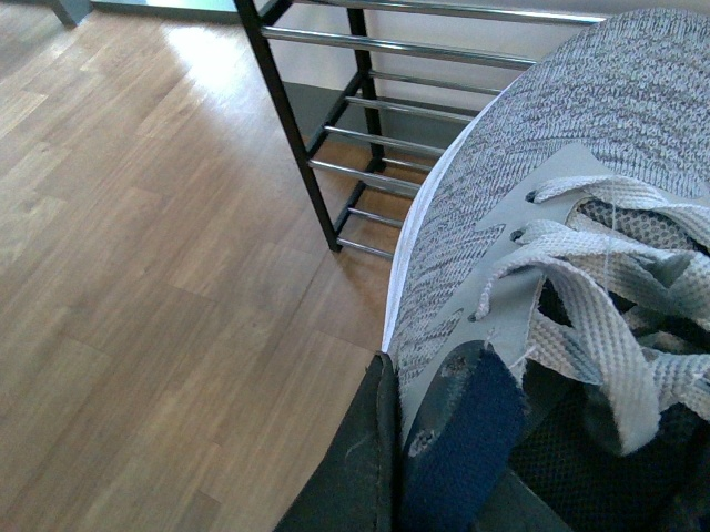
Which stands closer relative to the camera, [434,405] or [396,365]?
[434,405]

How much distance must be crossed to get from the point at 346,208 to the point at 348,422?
2.263 ft

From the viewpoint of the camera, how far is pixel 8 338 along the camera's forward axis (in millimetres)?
777

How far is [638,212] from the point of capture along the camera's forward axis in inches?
3.53

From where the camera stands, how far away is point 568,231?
0.085 metres

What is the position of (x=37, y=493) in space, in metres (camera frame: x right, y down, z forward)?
(-0.444, 0.312, 0.614)

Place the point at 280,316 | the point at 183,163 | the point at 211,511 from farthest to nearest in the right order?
the point at 183,163
the point at 280,316
the point at 211,511

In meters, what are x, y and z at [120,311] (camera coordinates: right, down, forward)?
(-0.408, 0.071, 0.766)

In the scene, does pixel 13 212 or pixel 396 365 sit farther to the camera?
pixel 13 212

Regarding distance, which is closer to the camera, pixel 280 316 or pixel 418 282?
pixel 418 282

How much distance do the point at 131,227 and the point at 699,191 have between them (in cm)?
93.8

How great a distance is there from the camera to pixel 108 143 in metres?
1.031

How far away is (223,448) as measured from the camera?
1.969ft

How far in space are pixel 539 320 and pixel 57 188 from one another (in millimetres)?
1156

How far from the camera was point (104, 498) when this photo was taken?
59.4 cm

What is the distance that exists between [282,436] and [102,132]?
0.884 meters

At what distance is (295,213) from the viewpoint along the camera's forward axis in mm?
815

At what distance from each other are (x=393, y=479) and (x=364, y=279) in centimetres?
64.6

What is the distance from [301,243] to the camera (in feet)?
2.538

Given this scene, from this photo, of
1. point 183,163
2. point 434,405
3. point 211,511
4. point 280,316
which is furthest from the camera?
point 183,163

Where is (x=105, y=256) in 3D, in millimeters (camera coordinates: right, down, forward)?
(-477, -28, 844)

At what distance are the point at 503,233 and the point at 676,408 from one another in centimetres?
4.5

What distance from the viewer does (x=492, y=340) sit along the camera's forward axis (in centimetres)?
7.5
